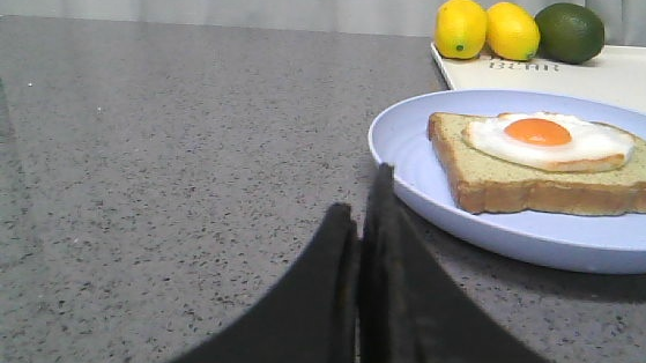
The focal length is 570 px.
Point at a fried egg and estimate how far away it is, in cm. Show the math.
Location: (546, 141)
Edges: (465, 131), (631, 152)
Size in the image = √((631 − 465)² + (152 − 131)²) = 167 px
Physical size ≈ 9.8 cm
Distance from the camera = focal length × physical size / size in the image = 570 × 9.8 / 167 = 33.4 cm
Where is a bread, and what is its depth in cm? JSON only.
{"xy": [487, 183], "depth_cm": 31.3}
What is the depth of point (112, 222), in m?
0.30
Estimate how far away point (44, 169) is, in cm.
35.3
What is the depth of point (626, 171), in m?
0.34
